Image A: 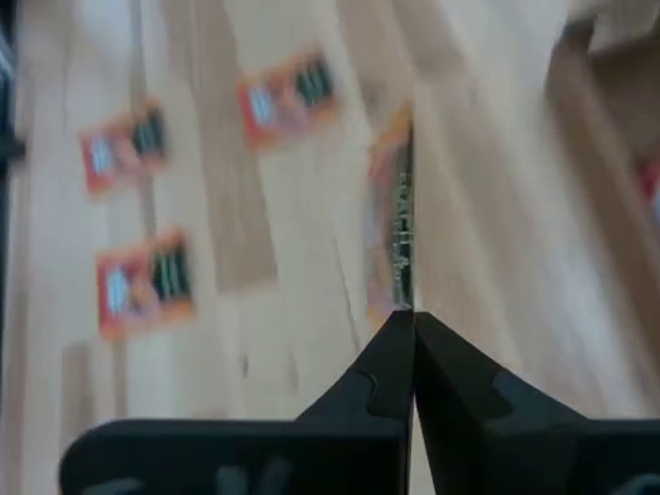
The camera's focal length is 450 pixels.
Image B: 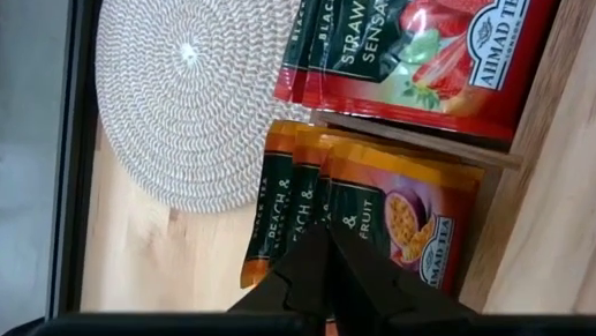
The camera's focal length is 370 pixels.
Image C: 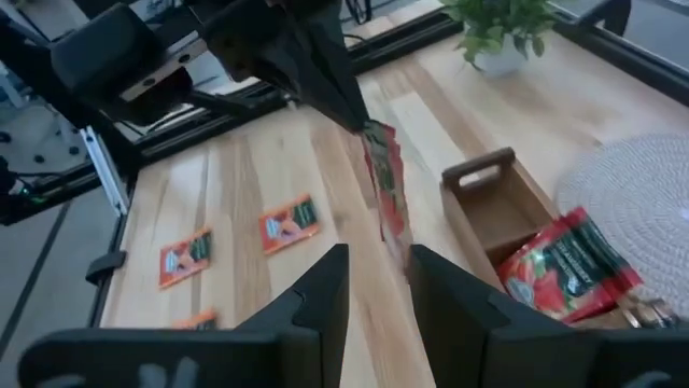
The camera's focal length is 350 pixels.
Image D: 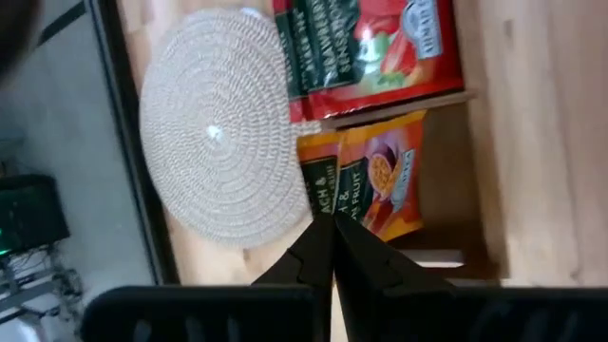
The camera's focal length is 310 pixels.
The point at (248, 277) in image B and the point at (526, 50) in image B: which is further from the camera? the point at (248, 277) in image B
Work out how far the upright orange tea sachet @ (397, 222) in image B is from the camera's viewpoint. 0.132 metres
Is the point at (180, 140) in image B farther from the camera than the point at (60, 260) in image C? no
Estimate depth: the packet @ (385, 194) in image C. 0.164 metres
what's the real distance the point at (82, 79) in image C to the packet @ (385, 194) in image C 0.138 metres
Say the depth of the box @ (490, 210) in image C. 0.359 metres
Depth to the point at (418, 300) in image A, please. 0.274 metres
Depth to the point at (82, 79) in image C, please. 0.143 metres
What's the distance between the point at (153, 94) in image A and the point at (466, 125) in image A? 0.269 metres
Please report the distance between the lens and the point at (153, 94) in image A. 0.399 metres
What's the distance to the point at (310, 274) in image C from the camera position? 0.083 metres
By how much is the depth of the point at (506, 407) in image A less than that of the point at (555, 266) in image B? 0.091 metres
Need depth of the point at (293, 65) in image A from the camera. 0.362 metres
